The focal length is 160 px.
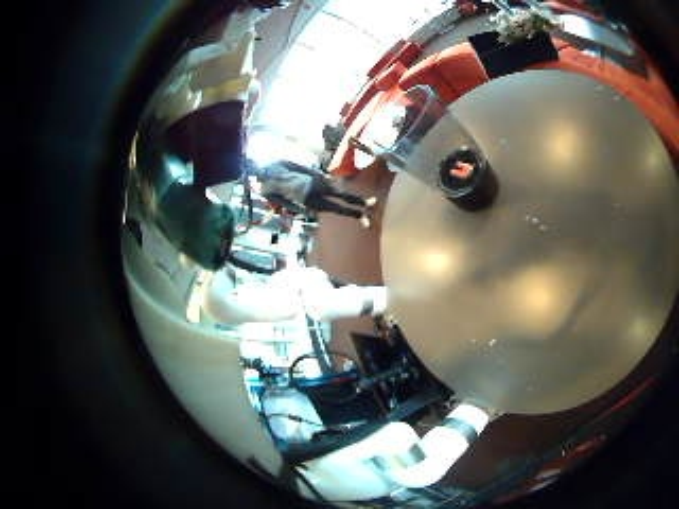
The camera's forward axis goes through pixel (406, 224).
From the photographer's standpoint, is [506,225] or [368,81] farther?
[368,81]

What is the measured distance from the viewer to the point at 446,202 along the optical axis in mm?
412

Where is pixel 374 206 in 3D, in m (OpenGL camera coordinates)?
(-0.436, 0.230, -2.061)

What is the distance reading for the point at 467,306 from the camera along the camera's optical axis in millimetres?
305

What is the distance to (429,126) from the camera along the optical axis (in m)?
0.17

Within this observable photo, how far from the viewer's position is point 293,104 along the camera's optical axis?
3.04 meters

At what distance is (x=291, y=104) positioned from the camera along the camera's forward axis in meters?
3.01

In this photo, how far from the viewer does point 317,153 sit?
412.4 centimetres

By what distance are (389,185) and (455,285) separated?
1.74 m

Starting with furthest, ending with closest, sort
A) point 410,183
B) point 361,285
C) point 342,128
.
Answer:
1. point 342,128
2. point 361,285
3. point 410,183

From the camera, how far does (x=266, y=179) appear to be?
1286mm

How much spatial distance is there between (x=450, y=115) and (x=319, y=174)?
1932 millimetres

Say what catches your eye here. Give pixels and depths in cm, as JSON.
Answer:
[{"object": "vase", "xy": [457, 174], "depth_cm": 23.5}, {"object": "round table", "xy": [531, 319], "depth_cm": 21.0}]

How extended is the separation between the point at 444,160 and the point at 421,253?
0.28 meters

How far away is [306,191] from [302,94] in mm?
3871

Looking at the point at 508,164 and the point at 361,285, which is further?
the point at 361,285

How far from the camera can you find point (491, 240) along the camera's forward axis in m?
0.31

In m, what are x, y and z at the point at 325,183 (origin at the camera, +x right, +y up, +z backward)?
(-0.939, 0.467, -1.670)
